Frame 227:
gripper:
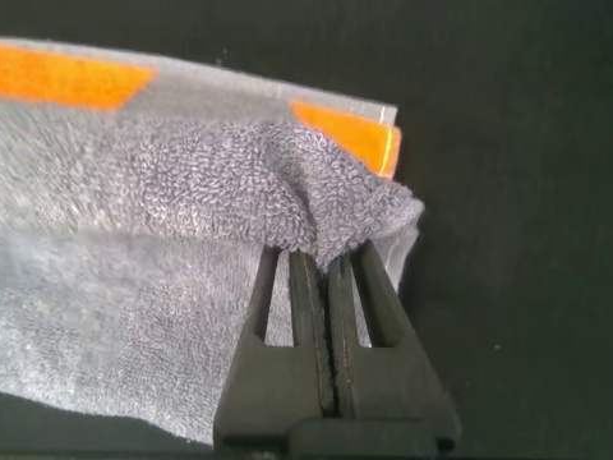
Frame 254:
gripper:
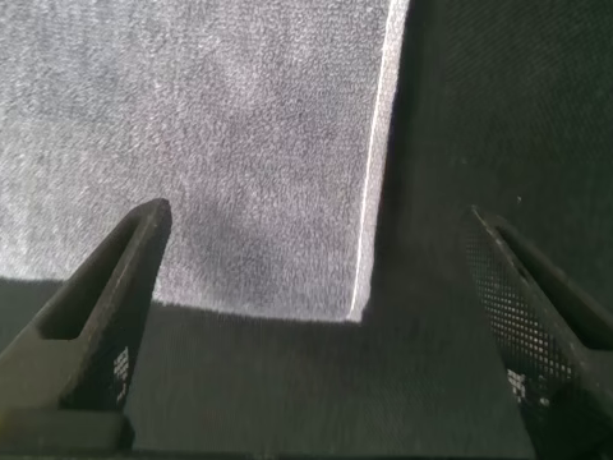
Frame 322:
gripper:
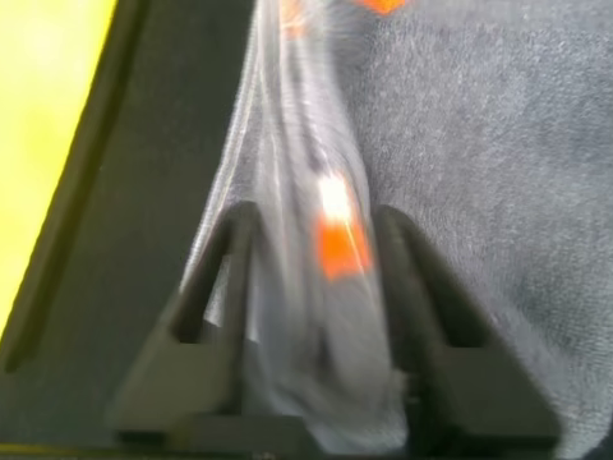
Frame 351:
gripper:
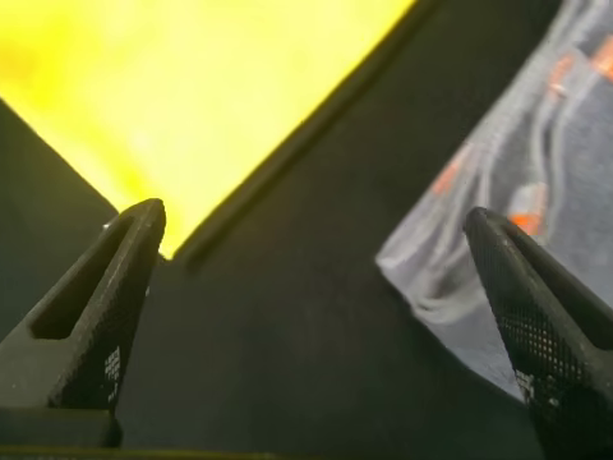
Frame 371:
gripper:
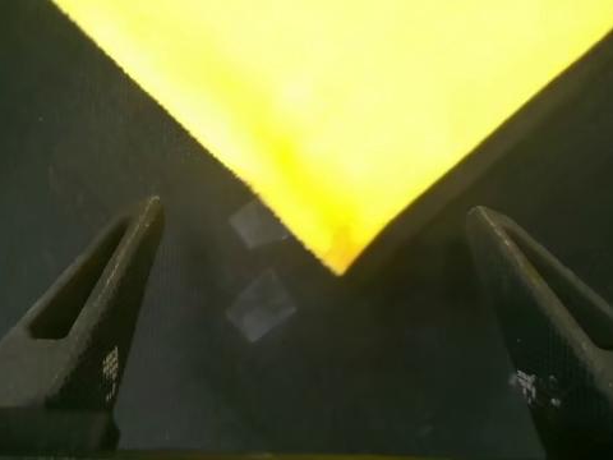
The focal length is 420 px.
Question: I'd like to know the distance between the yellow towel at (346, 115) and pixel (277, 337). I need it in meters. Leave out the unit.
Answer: 0.088

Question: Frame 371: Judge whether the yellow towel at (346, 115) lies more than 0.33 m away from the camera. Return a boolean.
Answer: False

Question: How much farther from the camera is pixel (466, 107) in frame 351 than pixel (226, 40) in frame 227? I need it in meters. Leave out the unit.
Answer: 0.032

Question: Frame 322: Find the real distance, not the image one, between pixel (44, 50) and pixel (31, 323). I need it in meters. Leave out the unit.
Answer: 0.129

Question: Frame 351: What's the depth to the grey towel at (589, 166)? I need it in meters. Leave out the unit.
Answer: 0.206

